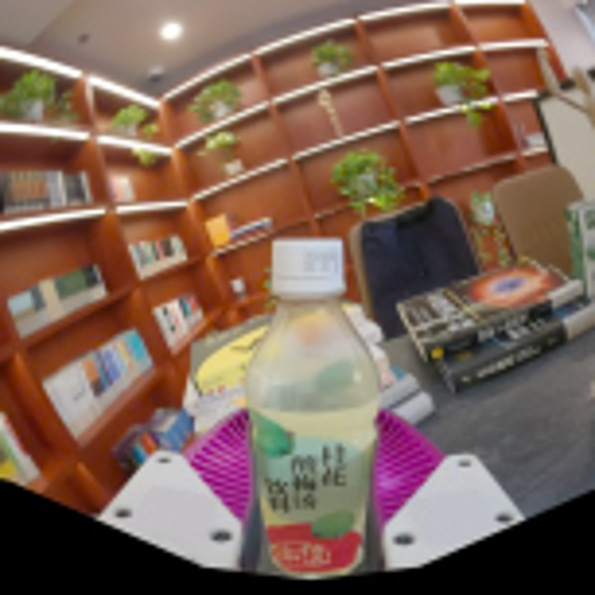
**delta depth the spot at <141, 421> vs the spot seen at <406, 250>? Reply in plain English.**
By about 74.2 cm.

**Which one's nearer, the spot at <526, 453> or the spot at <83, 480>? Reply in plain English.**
The spot at <526, 453> is nearer the lens.

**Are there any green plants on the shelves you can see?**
Yes, there are.

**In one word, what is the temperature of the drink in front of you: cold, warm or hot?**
I can't tell; a photo doesn't show the drink's temperature.

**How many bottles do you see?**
Just one.

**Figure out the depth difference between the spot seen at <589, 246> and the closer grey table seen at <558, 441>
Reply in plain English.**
About 12.8 cm further away.

